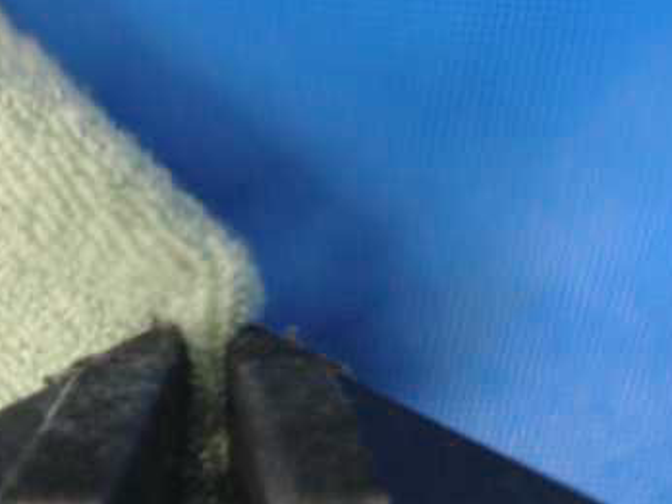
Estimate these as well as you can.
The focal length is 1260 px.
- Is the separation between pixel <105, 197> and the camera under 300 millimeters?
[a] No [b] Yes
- b
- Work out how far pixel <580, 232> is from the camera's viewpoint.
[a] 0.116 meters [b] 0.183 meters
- b
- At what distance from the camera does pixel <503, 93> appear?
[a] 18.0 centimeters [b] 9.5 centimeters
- a
